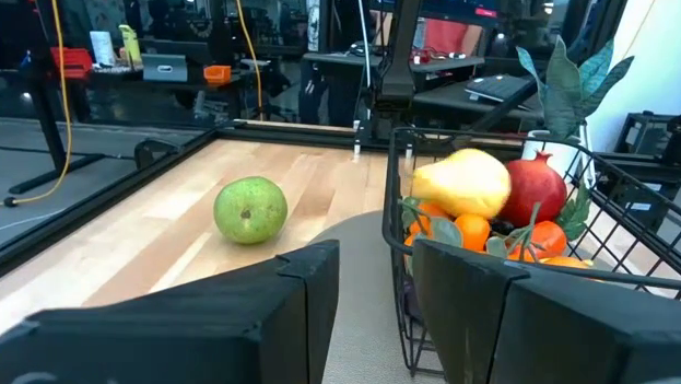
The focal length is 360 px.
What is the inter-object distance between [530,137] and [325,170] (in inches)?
15.59

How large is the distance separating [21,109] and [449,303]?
4.352 meters

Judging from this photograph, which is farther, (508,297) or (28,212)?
(28,212)

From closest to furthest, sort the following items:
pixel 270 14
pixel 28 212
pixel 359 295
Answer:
pixel 359 295
pixel 28 212
pixel 270 14

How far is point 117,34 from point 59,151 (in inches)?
35.02

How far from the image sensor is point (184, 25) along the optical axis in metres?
2.647

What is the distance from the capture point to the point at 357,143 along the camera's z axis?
0.749 meters

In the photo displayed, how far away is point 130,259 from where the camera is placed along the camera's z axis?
0.387m

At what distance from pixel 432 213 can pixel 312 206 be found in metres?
0.218

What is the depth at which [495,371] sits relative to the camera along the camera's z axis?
65 mm

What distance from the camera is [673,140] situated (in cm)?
69.1

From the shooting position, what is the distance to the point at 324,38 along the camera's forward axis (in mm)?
1289

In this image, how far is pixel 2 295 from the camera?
32.9cm

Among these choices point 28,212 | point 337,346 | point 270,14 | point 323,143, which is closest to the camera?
point 337,346

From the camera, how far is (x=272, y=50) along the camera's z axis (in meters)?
2.643

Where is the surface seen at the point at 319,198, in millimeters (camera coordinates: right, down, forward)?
(-32, 10, 548)

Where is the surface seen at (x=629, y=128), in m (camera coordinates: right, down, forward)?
(2.527, -0.555, 3.025)

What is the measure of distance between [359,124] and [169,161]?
0.376 m

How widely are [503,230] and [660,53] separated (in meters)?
3.466

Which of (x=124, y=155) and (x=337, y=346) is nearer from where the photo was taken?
(x=337, y=346)

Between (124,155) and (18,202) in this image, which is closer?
(18,202)

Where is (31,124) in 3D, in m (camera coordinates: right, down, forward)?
(-2.966, -0.650, 3.412)

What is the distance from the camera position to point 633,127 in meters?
3.013
